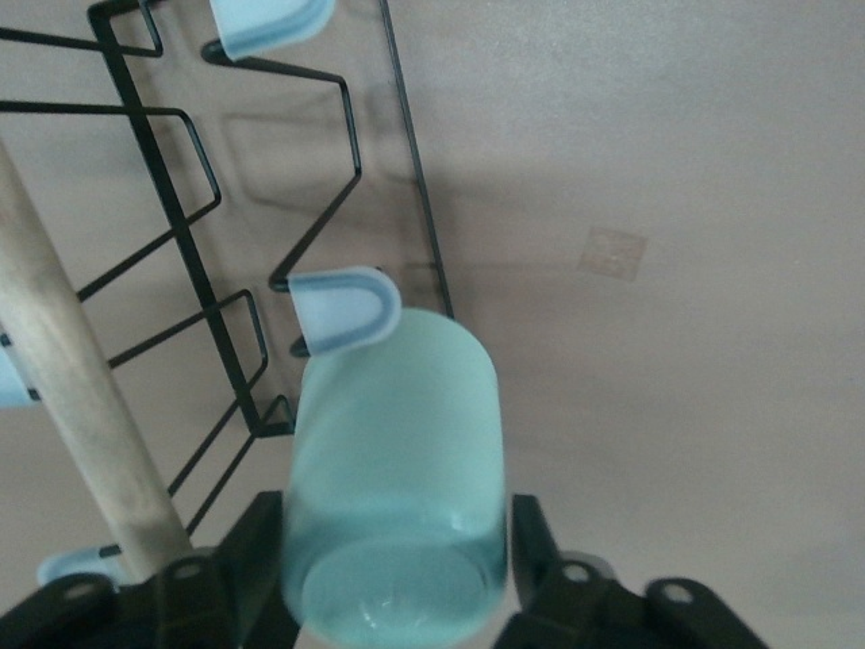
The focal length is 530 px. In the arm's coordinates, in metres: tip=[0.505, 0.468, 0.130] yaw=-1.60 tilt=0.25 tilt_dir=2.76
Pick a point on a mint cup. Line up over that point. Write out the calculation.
Mint cup: pixel (392, 475)
Where the gripper would land: (401, 517)
Error right in the image: about 0.002 m
Error up in the image: about 0.035 m
Image right, in the arm's axes = (cos(yaw), sin(yaw)) = (cos(-1.60), sin(-1.60)) = (-0.029, -1.000)
Image up, in the arm's axes = (-sin(yaw), cos(yaw)) = (1.000, -0.029)
Move = error right * image right + error up * image up = 0.002 * (-0.029, -1.000) + 0.035 * (1.000, -0.029) = (0.035, -0.003) m
New position = tip + move = (0.505, 0.468) + (0.035, -0.003) = (0.540, 0.465) m
Distance to move = sqrt(0.035^2 + (-0.003)^2) = 0.035 m
Already lined up (within 0.02 m)? 0.035 >= 0.02, so no
